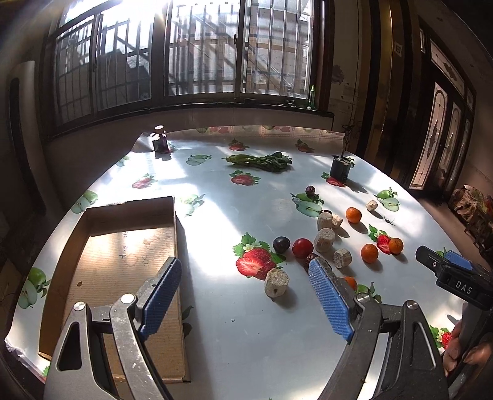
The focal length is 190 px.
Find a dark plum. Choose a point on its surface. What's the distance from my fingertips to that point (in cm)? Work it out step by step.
Where the fingertips would meet: at (245, 256), depth: about 13.1 cm
Dark plum: at (281, 244), depth: about 27.7 cm
Forward = object depth - fingertip depth = 27.7 - 13.1 = 14.6 cm
Right of the fingertips: about 5.4 cm
Down from the fingertips: about 2.2 cm
Distance = sqrt(forward^2 + right^2 + down^2) = sqrt(14.6^2 + 5.4^2 + 2.2^2) = 15.7 cm
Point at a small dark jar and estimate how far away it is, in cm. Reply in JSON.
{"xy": [160, 138], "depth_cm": 61.6}
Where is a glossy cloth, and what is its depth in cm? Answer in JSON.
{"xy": [246, 338], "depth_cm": 17.4}
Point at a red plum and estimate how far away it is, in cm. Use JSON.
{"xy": [302, 247], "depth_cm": 26.5}
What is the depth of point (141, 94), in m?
1.197
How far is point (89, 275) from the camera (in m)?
0.206
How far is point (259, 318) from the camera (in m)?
0.196
